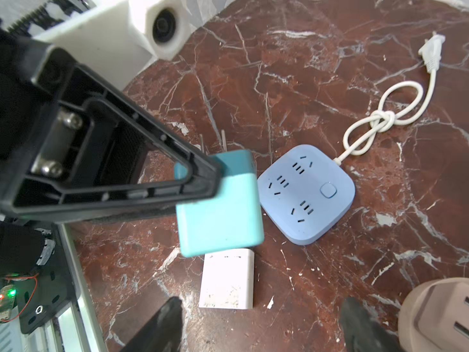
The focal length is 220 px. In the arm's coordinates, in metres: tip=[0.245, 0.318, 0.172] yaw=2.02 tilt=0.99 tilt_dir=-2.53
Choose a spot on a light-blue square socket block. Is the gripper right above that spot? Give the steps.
Light-blue square socket block: pixel (220, 222)
Going straight down, the gripper lands at: (291, 309)
Gap right in the image ≈ -0.014 m
Gap up in the image ≈ 0.032 m
Image right, in the arm's axes = (cos(yaw), sin(yaw)) = (cos(2.02), sin(2.02)) = (-0.434, 0.901)
Image up, in the arm's axes = (-sin(yaw), cos(yaw)) = (-0.901, -0.434)
Move = gap right * image right + gap up * image up = -0.014 * (-0.434, 0.901) + 0.032 * (-0.901, -0.434) = (-0.023, -0.027) m
Goal = tip + move = (0.245, 0.318) + (-0.023, -0.027) = (0.222, 0.291) m
Distance to move = sqrt((-0.023)^2 + (-0.027)^2) = 0.035 m
Lined up (within 0.02 m)? 0.035 >= 0.02, so no
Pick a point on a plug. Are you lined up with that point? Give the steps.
Plug: pixel (430, 49)
Going straight down, the gripper lands at: (291, 309)
Gap right in the image ≈ 0.228 m
Gap up in the image ≈ 0.309 m
Image right, in the arm's axes = (cos(yaw), sin(yaw)) = (cos(2.02), sin(2.02)) = (-0.434, 0.901)
Image up, in the arm's axes = (-sin(yaw), cos(yaw)) = (-0.901, -0.434)
Move = gap right * image right + gap up * image up = 0.228 * (-0.434, 0.901) + 0.309 * (-0.901, -0.434) = (-0.377, 0.071) m
Goal = tip + move = (0.245, 0.318) + (-0.377, 0.071) = (-0.132, 0.389) m
Distance to move = sqrt((-0.377)^2 + 0.071^2) = 0.384 m
Lined up (within 0.02 m)? 0.384 >= 0.02, so no
